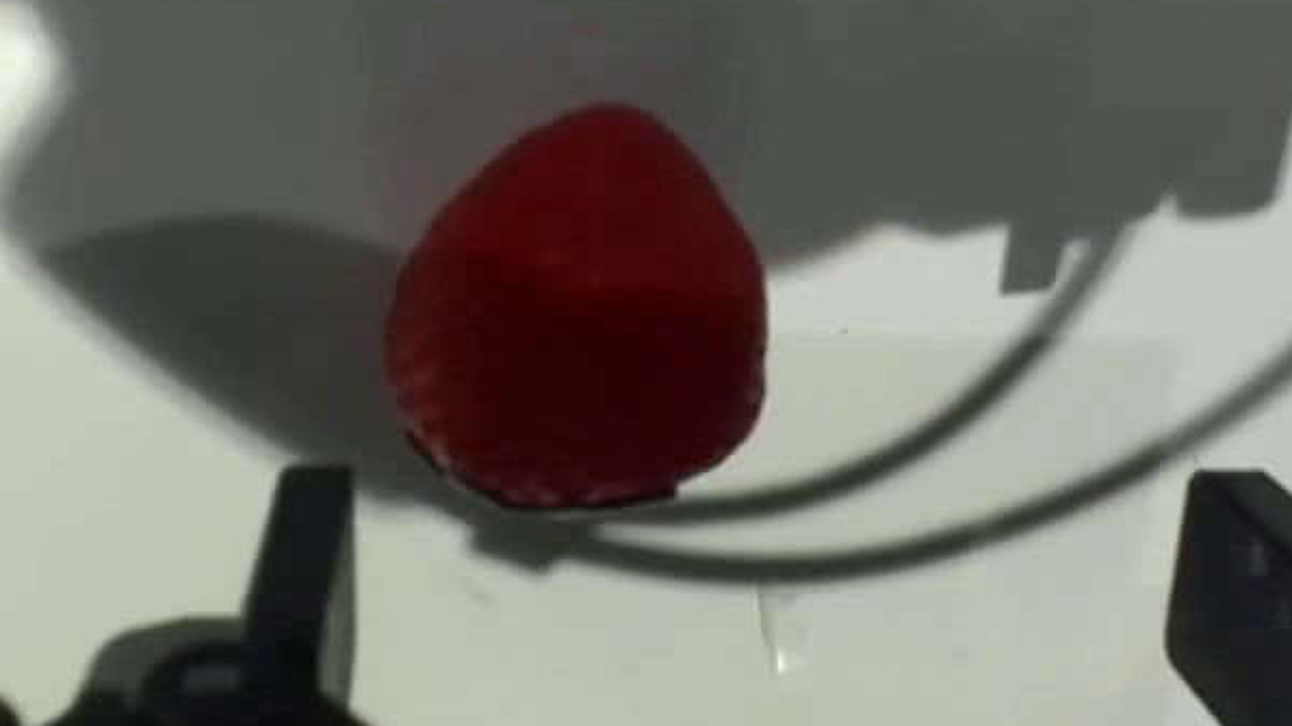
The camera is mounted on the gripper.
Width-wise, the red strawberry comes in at 0.04m.
